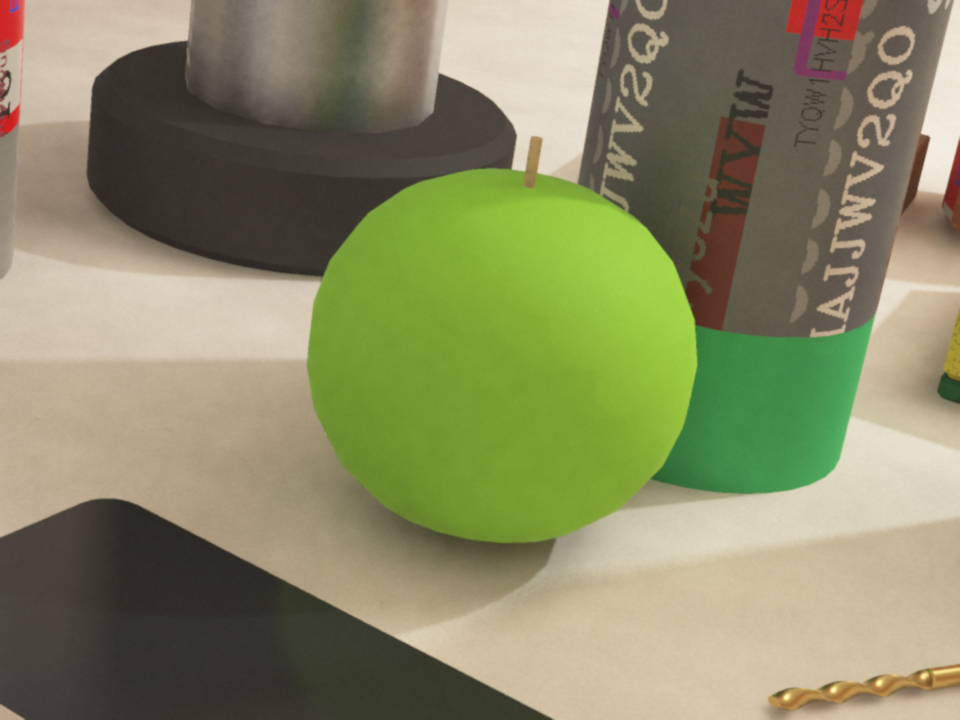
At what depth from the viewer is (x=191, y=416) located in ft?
1.400

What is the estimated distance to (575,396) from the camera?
1.157 ft

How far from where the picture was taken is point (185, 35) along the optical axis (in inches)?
28.88

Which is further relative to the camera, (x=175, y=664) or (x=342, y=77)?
(x=342, y=77)

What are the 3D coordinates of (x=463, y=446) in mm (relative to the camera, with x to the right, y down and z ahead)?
(-3, 17, 354)

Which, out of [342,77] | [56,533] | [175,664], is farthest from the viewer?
[342,77]

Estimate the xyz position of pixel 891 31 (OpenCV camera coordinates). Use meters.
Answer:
(0.087, -0.069, 0.392)

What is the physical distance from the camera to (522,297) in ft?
1.152

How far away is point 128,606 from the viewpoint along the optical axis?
0.335m

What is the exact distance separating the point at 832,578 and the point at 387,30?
0.210 meters

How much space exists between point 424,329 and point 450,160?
0.176 m

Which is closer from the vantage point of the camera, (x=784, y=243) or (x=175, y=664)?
(x=175, y=664)

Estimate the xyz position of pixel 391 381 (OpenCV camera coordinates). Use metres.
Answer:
(-0.017, 0.004, 0.355)

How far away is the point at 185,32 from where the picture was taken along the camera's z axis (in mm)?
738

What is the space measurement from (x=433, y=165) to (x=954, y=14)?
0.573 metres

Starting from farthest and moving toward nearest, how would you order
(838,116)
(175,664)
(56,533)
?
1. (838,116)
2. (56,533)
3. (175,664)

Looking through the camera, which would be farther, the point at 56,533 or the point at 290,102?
the point at 290,102

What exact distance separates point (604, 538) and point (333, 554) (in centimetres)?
6.1

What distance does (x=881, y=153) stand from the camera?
40.6cm

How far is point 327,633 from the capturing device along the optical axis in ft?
1.102

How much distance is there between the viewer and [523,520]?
0.367 meters

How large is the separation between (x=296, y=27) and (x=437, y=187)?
15.4 centimetres

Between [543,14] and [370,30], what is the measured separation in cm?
35.5
